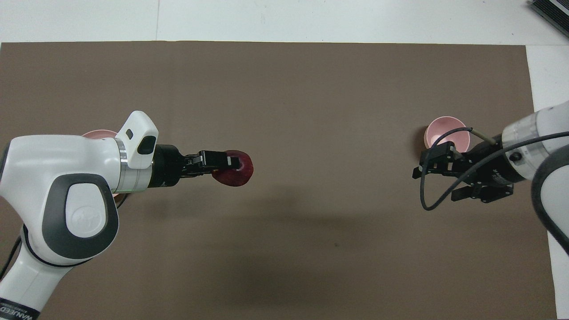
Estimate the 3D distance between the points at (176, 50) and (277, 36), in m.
0.31
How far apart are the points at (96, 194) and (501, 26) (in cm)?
116.7
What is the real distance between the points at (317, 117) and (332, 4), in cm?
37.6
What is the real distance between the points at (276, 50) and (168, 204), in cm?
55.2
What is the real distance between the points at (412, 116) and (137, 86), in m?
0.82
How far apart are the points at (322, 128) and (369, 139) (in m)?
0.14
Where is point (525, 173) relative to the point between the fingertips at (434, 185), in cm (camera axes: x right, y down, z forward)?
3.7, -3.0, -17.4
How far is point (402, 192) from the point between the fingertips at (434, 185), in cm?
29.9
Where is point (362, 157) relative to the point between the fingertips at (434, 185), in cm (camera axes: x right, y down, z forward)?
-5.8, -5.7, 30.4
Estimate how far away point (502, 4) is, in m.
0.96
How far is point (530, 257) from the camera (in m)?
0.85
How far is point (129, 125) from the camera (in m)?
0.48
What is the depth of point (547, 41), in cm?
93.9
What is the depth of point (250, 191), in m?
0.86
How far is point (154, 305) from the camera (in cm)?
81.9
